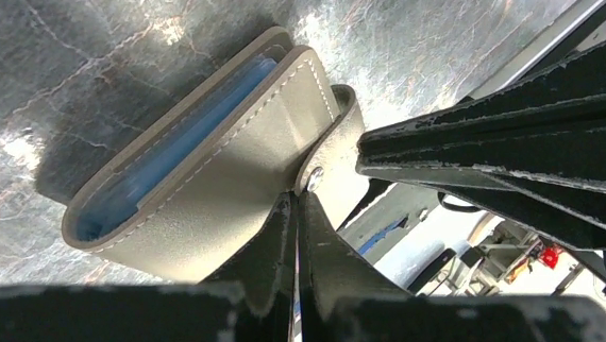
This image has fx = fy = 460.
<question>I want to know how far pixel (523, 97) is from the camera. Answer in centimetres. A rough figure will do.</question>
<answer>11 cm</answer>
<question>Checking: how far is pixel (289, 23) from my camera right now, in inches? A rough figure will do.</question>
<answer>5 in</answer>
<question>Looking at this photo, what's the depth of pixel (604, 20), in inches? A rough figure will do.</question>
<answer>12 in</answer>
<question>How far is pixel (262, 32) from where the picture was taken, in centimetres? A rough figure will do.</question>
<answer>12 cm</answer>
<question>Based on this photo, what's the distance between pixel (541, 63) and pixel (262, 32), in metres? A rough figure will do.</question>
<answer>0.25 m</answer>
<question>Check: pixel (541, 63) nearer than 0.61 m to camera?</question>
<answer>yes</answer>
